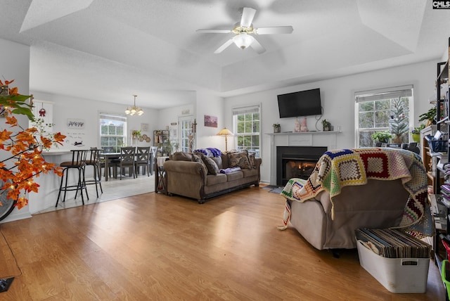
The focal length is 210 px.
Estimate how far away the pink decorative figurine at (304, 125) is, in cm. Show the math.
Opposite edges: (303, 117), (305, 131)
True size: about 33.0 cm
Apparent size = sqrt((305 - 303)^2 + (131 - 117)^2) = 14 px
Distance from the camera = focal length * true size / apparent size = 210 * 33.0 / 14 = 495.0 cm
